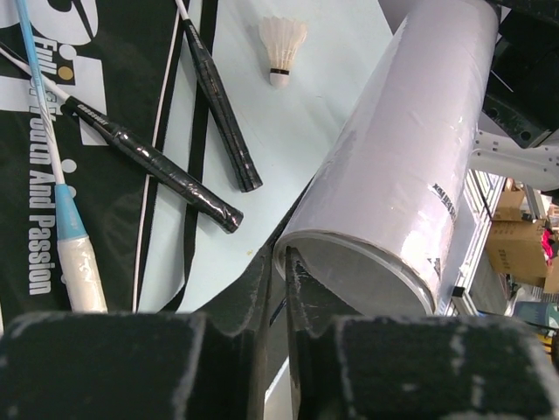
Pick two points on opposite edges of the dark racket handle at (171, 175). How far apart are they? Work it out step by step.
True size ≈ 20.5 cm
Edges: (68, 99), (238, 225)
Apparent size = √((238 - 68)² + (225 - 99)²) = 212 px
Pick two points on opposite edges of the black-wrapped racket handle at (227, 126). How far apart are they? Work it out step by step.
True size ≈ 20.5 cm
Edges: (184, 20), (253, 189)
Apparent size = √((253 - 184)² + (189 - 20)²) = 183 px
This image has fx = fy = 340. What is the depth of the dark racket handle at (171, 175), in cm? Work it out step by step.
Distance from the camera = focal length · true size / apparent size = 340 · 20.5 / 212 = 32.9 cm
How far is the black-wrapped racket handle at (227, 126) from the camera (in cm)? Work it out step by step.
Distance from the camera = focal length · true size / apparent size = 340 · 20.5 / 183 = 38.1 cm
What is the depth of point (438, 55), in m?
0.186
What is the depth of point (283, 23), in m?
0.434
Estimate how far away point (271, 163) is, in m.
0.480
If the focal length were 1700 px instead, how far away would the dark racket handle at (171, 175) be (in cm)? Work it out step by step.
Distance from the camera = focal length · true size / apparent size = 1700 · 20.5 / 212 = 164.4 cm
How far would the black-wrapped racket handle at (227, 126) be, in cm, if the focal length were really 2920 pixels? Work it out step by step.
Distance from the camera = focal length · true size / apparent size = 2920 · 20.5 / 183 = 327.1 cm
